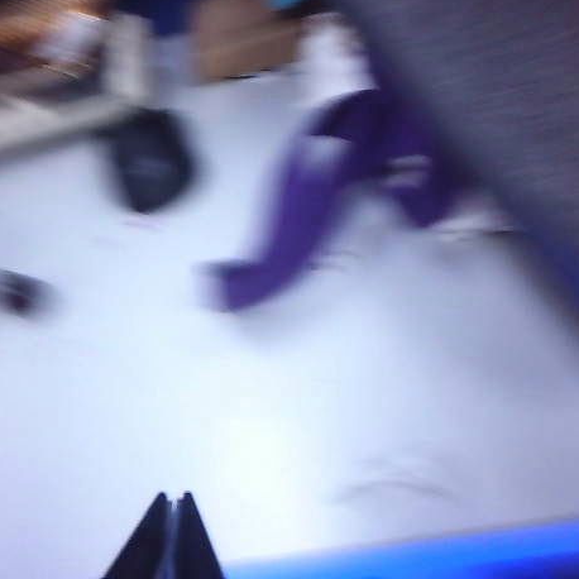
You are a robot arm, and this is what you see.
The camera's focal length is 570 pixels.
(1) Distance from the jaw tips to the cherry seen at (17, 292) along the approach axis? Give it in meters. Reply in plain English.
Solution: The remaining forward travel before the fingers are even with the cherry seen at (17, 292) is 0.219 m.
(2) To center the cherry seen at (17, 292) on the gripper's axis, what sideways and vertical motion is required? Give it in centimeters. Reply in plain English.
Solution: The alignment correction needed for the cherry seen at (17, 292) in the tool frame is 12.0 cm left and 10.5 cm down.
